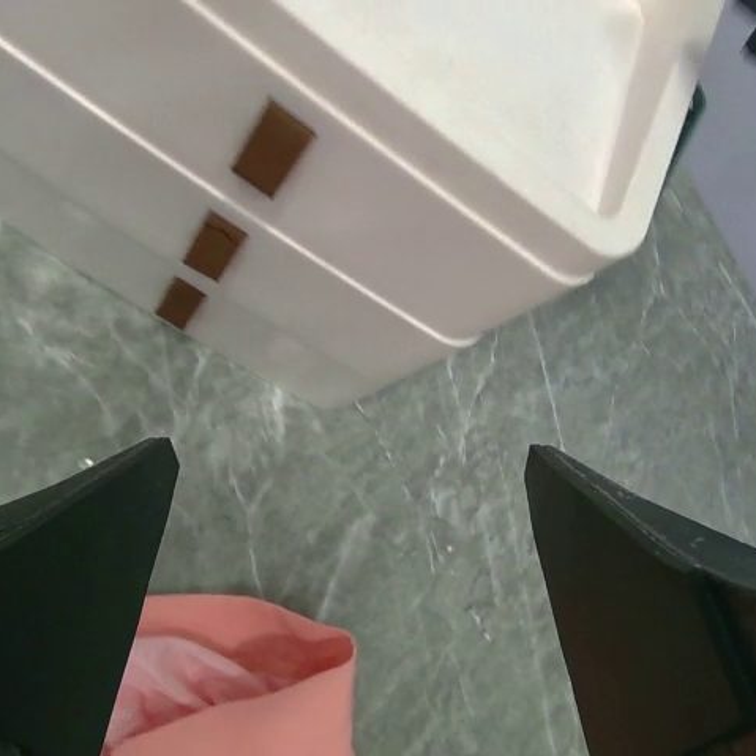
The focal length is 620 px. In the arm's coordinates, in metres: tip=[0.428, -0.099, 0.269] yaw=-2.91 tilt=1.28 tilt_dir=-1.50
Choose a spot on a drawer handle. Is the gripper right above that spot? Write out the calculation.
Drawer handle: at (278, 141)
Spot straight below the gripper: (156, 544)
Gap right in the image ≈ -0.012 m (as if seen from straight overhead; perspective puts the point's pixel right of the landing spot)
Gap up in the image ≈ 0.123 m
Image right, in the arm's axes = (cos(yaw), sin(yaw)) = (cos(-2.91), sin(-2.91)) = (-0.973, -0.230)
Image up, in the arm's axes = (-sin(yaw), cos(yaw)) = (0.230, -0.973)
Move = gap right × image right + gap up × image up = -0.012 × (-0.973, -0.230) + 0.123 × (0.230, -0.973) = (0.040, -0.117) m
Goal = tip + move = (0.428, -0.099) + (0.040, -0.117) = (0.468, -0.216) m
Length of the move = √(0.040² + (-0.117)²) = 0.124 m
Lined up (within 0.02 m)? 0.124 ≥ 0.02, so no
